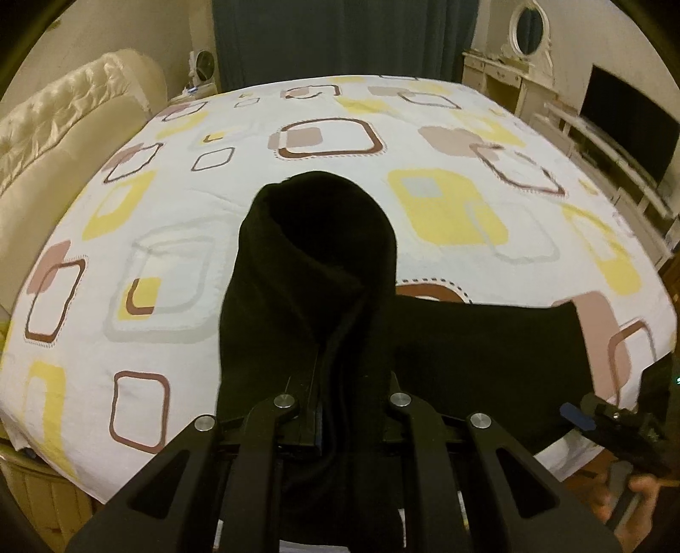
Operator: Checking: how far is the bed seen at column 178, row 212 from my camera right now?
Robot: 41.6 cm
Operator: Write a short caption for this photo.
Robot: Gripper handling black fabric on a bed
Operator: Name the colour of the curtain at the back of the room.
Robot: The curtain is dark blue-grey.
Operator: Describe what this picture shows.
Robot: A black two-fingered gripper is at a piece of dark cloth on a bed with a white, yellow and brown patterned sheet, in a bedroom with a curtain, a dressing table with a mirror and a TV, while a hand holds another device at the lower right.
